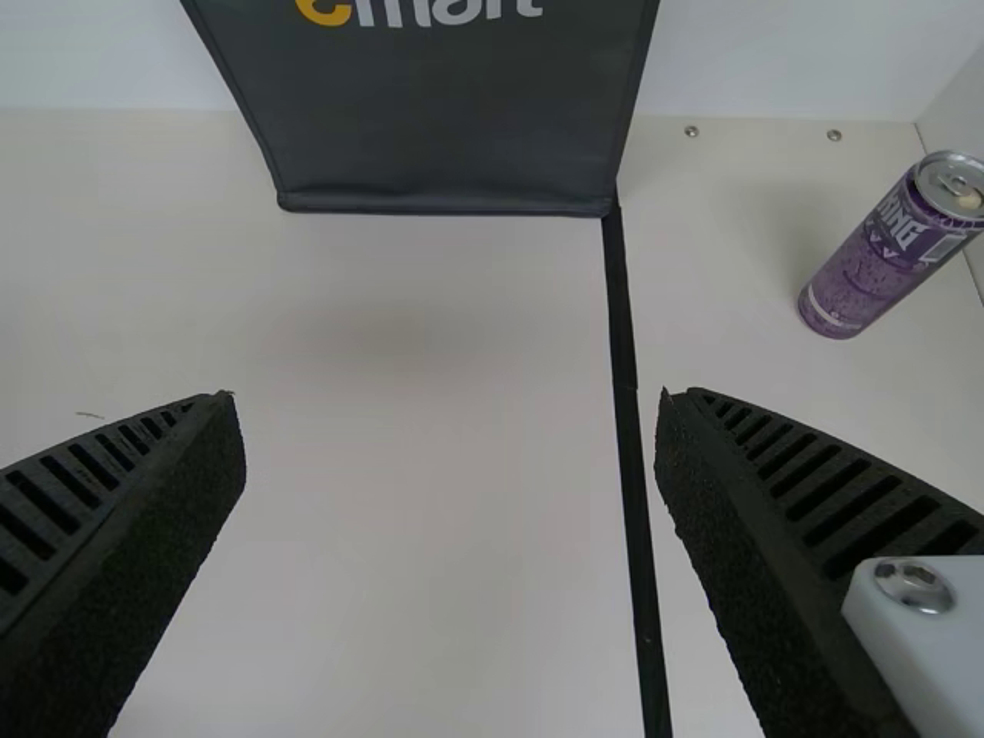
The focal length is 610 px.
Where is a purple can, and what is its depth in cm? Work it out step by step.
Location: (892, 248)
Opposite edges: (869, 212), (926, 279)
Size in pixels = sqrt((926 - 869)^2 + (279 - 212)^2) = 88 px
True size ≈ 5.8 cm
Distance from the camera = focal length * true size / size in pixels = 610 * 5.8 / 88 = 40.2 cm
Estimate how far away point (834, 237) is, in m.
0.536
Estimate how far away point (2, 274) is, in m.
0.507
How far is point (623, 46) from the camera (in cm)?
39.9
